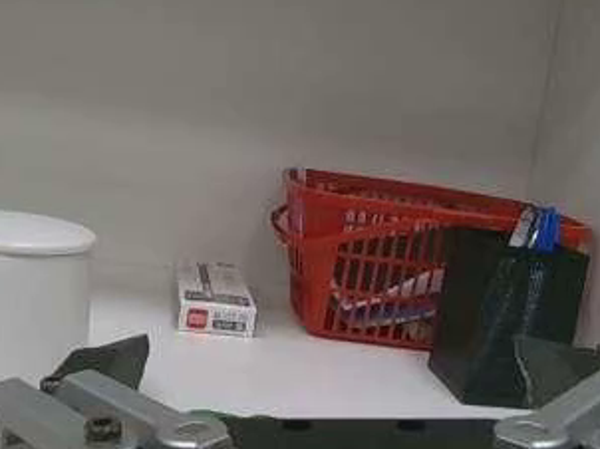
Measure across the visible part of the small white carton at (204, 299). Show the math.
True size ~ 5.7 cm
Edge pixels: (179, 299), (251, 299)
Size in the image = 251 - 179 = 72 px
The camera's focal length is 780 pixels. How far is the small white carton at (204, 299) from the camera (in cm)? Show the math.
Distance = focal length * true size / size in the image = 780 * 5.7 / 72 = 61.8 cm
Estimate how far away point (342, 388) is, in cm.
51.3
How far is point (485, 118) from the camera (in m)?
0.77
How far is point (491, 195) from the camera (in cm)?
78.0
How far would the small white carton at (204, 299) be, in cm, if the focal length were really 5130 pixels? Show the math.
Distance = focal length * true size / size in the image = 5130 * 5.7 / 72 = 406.1 cm
